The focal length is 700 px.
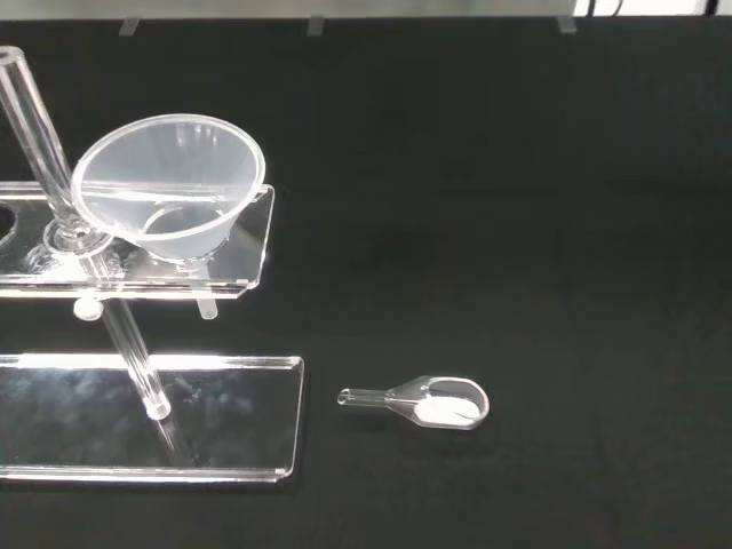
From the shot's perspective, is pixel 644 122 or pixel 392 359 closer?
pixel 392 359

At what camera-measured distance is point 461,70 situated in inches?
31.81

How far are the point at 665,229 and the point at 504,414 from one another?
0.826 ft

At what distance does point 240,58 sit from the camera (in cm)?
83.0

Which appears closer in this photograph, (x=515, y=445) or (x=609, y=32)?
(x=515, y=445)

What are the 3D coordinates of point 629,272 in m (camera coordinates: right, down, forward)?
(0.219, -0.002, 0.592)

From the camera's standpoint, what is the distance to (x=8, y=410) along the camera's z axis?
50.8 centimetres

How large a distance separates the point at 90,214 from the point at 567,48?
0.67 m

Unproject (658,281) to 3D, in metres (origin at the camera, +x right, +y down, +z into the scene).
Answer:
(0.240, 0.005, 0.584)

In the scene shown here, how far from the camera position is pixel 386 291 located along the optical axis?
1.908 ft

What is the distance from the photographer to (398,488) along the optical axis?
0.46 m

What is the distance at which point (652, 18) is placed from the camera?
879 millimetres

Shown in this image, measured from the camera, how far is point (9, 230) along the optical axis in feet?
1.35

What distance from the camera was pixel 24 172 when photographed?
0.69 m

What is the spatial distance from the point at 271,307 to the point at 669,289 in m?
0.33

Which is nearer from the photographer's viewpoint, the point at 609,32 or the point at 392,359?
the point at 392,359

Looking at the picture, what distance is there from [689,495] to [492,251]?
0.25 meters
